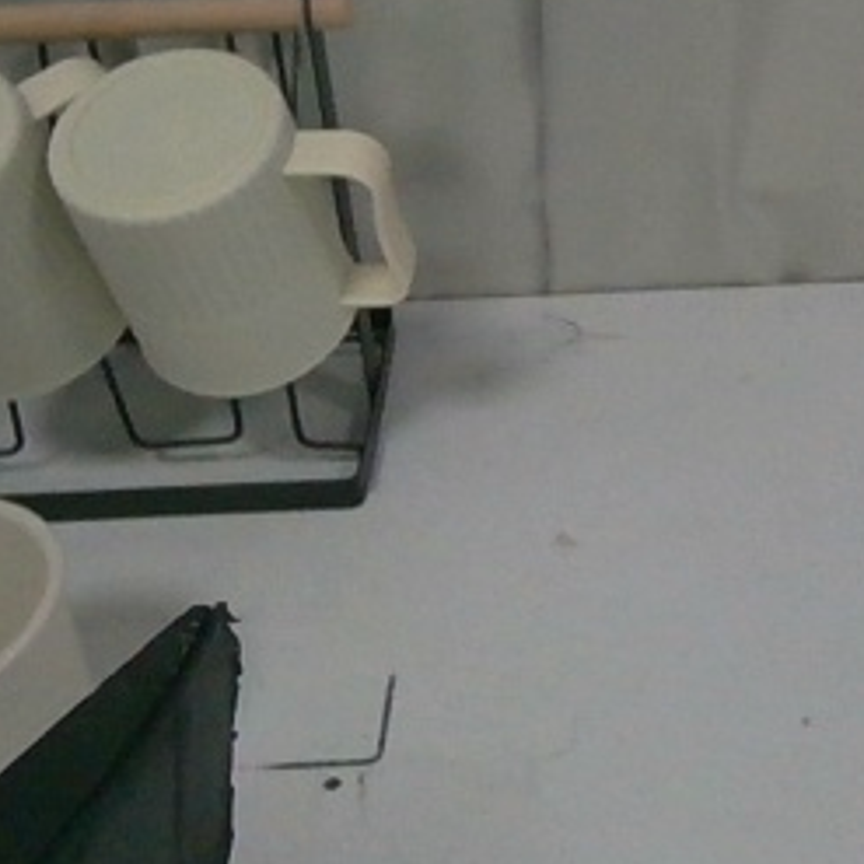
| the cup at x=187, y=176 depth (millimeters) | 422 |
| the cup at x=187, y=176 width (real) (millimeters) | 93 |
